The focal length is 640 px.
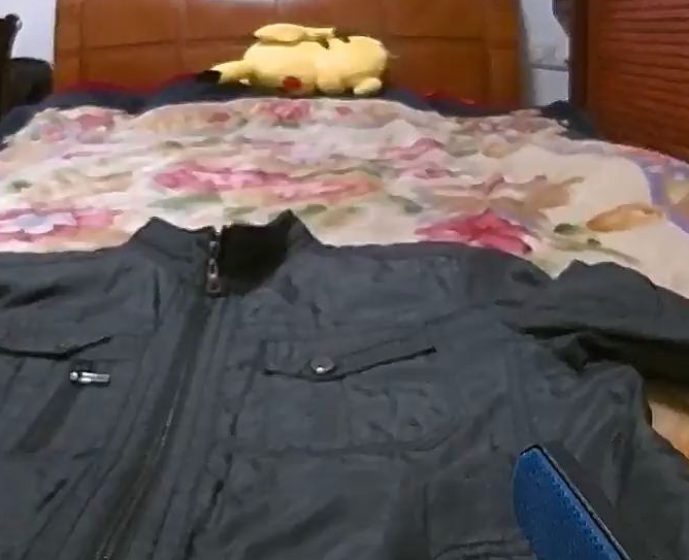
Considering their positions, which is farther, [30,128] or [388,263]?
[30,128]

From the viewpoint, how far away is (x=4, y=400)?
325mm

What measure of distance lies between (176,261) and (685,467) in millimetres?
422

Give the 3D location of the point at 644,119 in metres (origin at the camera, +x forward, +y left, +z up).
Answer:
(1.240, -0.659, 0.336)

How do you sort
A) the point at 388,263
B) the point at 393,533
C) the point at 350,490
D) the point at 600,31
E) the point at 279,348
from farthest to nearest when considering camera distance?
the point at 600,31, the point at 388,263, the point at 279,348, the point at 350,490, the point at 393,533

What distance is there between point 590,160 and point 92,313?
700 mm

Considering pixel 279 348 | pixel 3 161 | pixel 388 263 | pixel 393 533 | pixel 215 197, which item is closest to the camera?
pixel 393 533

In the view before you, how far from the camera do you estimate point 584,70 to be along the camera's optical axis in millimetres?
1528

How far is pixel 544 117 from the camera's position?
1560 mm

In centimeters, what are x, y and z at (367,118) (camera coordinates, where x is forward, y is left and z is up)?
(147.9, -6.0, 38.3)

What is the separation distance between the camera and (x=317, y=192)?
34.07 inches

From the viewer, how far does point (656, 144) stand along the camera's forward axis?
1191mm

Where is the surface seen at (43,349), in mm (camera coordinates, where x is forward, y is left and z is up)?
(390, 200, -48)

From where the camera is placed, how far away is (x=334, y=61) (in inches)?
63.05

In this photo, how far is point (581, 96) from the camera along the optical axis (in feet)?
5.070

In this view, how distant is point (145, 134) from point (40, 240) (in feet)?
2.640

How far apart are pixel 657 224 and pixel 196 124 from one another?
111.7cm

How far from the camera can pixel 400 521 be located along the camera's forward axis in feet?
0.771

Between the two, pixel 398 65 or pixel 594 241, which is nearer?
pixel 594 241

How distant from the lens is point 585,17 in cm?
147.6

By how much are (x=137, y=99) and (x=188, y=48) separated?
0.929ft

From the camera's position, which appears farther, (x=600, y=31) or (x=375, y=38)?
(x=375, y=38)

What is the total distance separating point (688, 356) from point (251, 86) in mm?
1464
